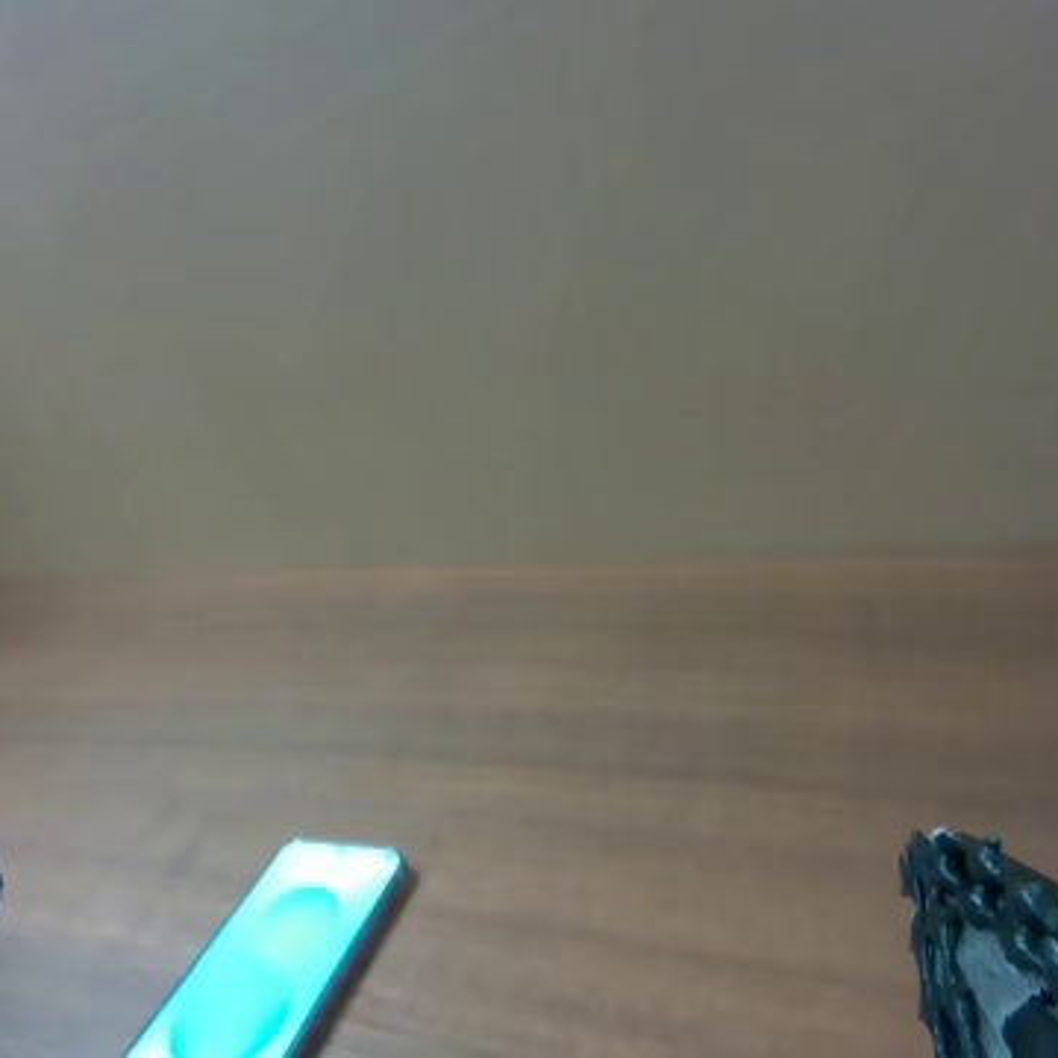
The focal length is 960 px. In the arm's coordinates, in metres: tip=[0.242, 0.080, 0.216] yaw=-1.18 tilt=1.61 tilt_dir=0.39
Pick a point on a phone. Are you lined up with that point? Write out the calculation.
Phone: pixel (254, 997)
Going straight down, the gripper lands: below the image
Offset right in the image ≈ -0.134 m
Offset up in the image ≈ 0.201 m
Image right, in the arm's axes = (cos(yaw), sin(yaw)) = (cos(-1.18), sin(-1.18)) = (0.381, -0.925)
Image up, in the arm's axes = (-sin(yaw), cos(yaw)) = (0.925, 0.381)
Move = offset right × image right + offset up × image up = -0.134 × (0.381, -0.925) + 0.201 × (0.925, 0.381) = (0.135, 0.201) m
Target = tip + move = (0.242, 0.080) + (0.135, 0.201) = (0.377, 0.281) m
Length of the move = √(0.135² + 0.201²) = 0.242 m
Lined up (within 0.02 m)? 0.242 ≥ 0.02, so no
